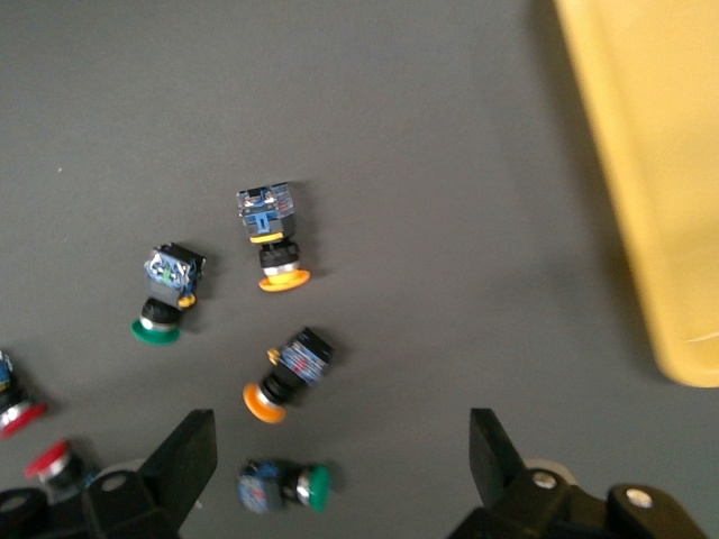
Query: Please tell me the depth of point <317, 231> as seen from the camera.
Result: ~348 mm
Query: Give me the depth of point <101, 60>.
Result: ~326 mm
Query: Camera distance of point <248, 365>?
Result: ~390 mm
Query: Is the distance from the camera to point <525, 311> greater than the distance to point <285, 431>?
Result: No
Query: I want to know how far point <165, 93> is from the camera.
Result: ~328 mm
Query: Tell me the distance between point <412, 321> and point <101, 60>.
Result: ~315 mm
